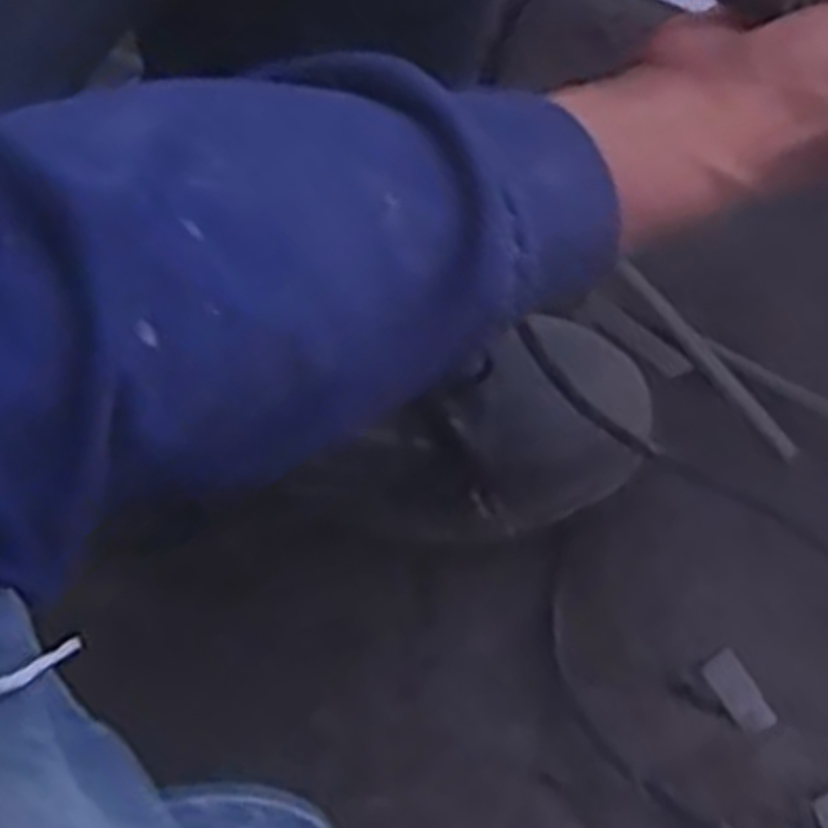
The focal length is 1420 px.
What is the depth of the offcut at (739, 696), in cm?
66.7
